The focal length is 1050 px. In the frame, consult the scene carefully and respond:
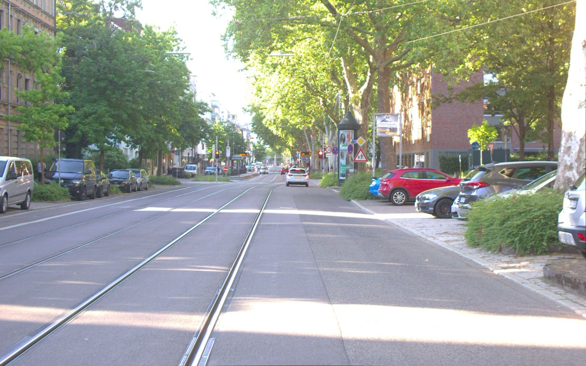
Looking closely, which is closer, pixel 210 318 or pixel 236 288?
pixel 210 318

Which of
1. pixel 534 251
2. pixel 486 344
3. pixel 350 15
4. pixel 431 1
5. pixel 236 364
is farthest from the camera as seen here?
pixel 350 15

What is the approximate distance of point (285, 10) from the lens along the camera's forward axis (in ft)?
149

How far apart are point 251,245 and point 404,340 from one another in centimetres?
1110

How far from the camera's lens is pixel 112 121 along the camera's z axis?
2347 inches

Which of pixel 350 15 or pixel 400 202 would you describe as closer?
pixel 400 202

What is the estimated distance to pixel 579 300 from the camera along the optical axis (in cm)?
1263

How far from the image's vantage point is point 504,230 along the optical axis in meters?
18.0

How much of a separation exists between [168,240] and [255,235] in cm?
283

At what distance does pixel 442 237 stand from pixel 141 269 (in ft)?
32.8

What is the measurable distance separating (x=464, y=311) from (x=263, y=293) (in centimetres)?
253

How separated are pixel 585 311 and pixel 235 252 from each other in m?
8.16

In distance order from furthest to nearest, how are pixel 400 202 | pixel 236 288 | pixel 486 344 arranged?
pixel 400 202, pixel 236 288, pixel 486 344

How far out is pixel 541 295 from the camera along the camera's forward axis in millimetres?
13326

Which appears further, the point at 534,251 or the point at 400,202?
the point at 400,202

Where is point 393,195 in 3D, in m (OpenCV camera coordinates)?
(4.15, 0.67, 42.51)

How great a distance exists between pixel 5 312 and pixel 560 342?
5.48 m

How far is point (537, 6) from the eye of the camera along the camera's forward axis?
44937mm

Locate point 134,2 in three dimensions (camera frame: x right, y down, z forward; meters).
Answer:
(-9.49, -10.64, 63.29)

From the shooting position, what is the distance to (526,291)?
1391 cm

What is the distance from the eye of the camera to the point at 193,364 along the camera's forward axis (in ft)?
26.8

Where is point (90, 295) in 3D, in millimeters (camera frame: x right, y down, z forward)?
(-2360, 1355, 12315)

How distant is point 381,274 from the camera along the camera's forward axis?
15.2 meters
